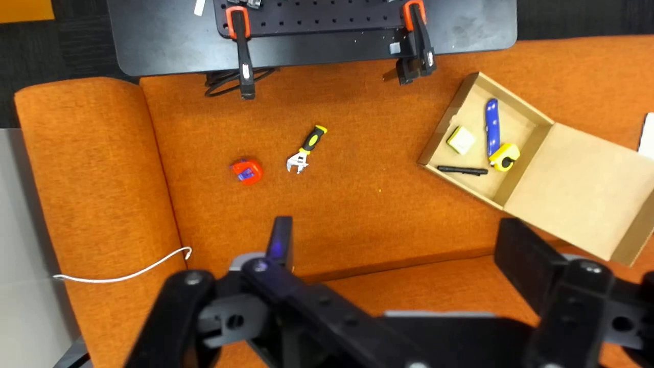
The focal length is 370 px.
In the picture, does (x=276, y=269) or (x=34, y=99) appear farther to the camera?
(x=34, y=99)

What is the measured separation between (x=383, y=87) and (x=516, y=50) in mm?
347

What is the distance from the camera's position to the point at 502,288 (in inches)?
34.22

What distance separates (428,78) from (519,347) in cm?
90.8

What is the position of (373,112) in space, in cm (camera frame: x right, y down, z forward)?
(11.4, -17.7, 91.3)

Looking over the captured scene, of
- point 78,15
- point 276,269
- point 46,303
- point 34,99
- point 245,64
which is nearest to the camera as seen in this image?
point 276,269

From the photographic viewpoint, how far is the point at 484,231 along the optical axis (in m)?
1.01

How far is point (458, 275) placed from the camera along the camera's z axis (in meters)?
0.93

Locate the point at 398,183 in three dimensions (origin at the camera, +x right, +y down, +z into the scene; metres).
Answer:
(0.182, -0.004, 0.950)

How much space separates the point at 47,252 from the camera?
0.84 meters

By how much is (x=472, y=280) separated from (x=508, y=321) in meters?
0.89

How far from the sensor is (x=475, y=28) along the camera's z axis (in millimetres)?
600

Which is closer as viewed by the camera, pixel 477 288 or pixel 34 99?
pixel 34 99

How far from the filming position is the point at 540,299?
0.423 feet

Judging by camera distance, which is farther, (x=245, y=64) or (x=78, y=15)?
(x=78, y=15)

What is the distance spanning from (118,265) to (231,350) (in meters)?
0.29

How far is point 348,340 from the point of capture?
0.259 feet

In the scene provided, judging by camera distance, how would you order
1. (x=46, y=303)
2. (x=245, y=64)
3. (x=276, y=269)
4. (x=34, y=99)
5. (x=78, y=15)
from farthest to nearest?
(x=78, y=15) → (x=46, y=303) → (x=34, y=99) → (x=245, y=64) → (x=276, y=269)

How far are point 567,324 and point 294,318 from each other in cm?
6.2

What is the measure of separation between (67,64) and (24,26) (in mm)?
159

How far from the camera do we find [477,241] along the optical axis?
3.309ft

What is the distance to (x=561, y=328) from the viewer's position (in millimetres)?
82

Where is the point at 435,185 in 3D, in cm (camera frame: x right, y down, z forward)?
(27.9, 0.1, 96.5)
